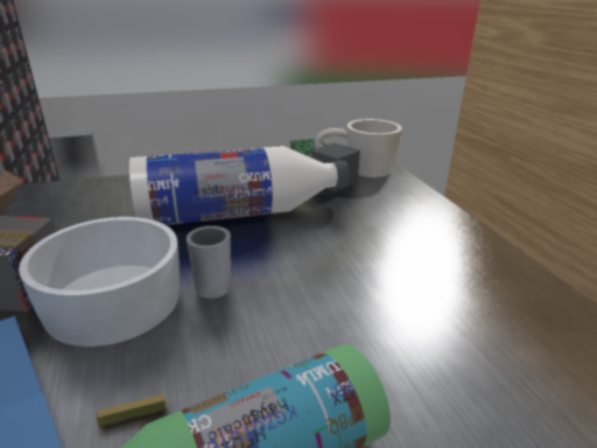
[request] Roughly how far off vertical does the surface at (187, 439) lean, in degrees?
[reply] 82
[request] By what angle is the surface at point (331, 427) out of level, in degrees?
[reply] 56
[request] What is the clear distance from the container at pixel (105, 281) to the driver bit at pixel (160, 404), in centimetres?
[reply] 6.0
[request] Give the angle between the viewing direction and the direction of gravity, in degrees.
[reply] 62
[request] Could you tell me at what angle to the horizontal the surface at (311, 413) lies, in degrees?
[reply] 35
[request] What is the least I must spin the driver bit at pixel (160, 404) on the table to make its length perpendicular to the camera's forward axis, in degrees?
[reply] 19
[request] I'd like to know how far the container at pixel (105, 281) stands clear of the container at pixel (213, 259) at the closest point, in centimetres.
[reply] 0.7
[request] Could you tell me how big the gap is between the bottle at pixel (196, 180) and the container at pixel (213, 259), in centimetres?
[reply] 7.8
